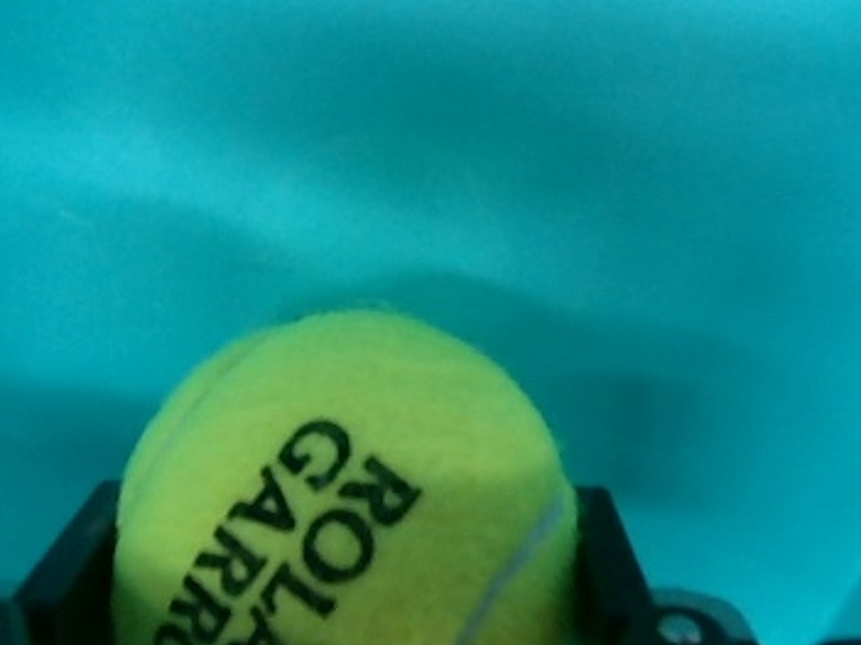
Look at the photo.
the ball at (344, 538) depth: 11.8 centimeters
